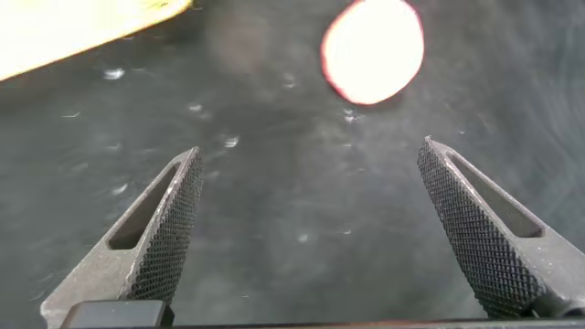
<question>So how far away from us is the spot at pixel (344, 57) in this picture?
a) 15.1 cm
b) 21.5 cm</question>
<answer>b</answer>
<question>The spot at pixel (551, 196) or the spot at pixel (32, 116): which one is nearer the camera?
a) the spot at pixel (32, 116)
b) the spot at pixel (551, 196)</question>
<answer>a</answer>
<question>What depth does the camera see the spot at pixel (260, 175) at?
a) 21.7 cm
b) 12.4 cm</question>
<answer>a</answer>
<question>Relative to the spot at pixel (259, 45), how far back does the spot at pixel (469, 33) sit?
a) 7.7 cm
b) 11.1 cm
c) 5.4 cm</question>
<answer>a</answer>
